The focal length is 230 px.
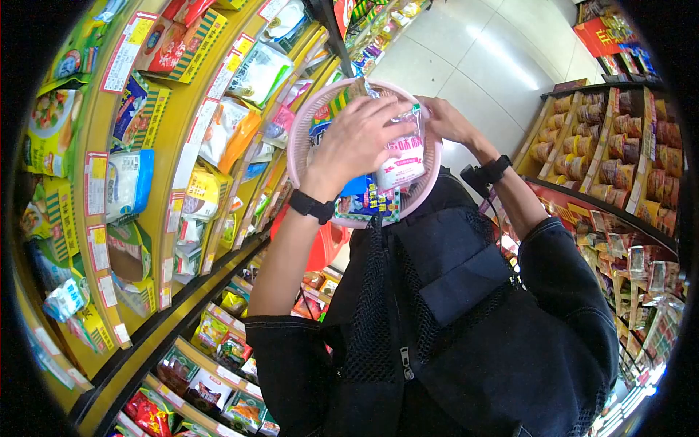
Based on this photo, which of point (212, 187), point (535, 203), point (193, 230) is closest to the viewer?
point (535, 203)

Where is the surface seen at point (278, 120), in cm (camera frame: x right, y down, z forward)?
(-22.9, -33.5, 62.1)

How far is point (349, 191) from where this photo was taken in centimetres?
45.7

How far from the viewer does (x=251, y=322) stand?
29.1cm

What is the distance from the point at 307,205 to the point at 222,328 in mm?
748

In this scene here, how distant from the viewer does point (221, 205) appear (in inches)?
20.66

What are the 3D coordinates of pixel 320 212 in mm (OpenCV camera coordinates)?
(-41, -20, 303)

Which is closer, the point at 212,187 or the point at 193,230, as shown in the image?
the point at 212,187

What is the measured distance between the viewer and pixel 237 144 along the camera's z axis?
1.361 feet

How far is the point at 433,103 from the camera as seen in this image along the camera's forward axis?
33.4 cm

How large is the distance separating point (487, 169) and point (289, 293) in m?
0.381

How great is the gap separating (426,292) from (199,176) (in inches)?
20.74

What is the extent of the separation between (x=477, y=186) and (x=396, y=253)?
0.686ft

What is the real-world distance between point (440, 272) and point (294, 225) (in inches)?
8.13

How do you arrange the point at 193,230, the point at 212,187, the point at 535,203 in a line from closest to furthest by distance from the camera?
the point at 535,203 < the point at 212,187 < the point at 193,230

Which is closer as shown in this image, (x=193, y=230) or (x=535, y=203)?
(x=535, y=203)

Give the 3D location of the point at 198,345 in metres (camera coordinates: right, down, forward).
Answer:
(-0.630, 0.487, 0.665)

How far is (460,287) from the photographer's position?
263 millimetres

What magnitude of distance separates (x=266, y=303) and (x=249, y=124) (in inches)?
14.14

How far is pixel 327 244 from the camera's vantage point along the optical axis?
1.031 m

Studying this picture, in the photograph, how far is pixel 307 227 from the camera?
11.66 inches

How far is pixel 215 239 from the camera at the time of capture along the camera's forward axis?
622 millimetres
